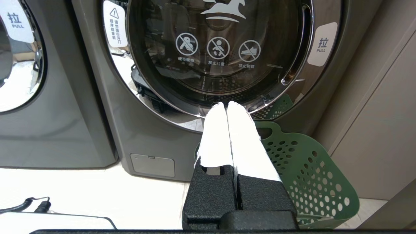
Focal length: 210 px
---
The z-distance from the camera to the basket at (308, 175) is 67 cm.
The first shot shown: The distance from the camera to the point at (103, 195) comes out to 78 cm.
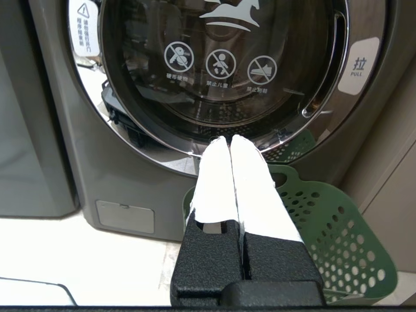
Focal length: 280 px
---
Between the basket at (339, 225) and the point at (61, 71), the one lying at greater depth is the basket at (339, 225).
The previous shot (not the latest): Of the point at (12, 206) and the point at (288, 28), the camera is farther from the point at (12, 206).
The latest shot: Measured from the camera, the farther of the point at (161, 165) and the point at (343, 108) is the point at (161, 165).
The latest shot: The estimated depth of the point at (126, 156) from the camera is 63 cm.
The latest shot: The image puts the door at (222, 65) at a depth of 50 cm.
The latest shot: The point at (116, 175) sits 68 cm from the camera.
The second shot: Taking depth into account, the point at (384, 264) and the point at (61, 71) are 71 cm apart.
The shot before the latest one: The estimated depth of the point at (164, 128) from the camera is 66 cm.
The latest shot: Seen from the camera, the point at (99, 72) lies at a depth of 51 cm.
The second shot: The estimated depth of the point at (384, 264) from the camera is 53 cm.
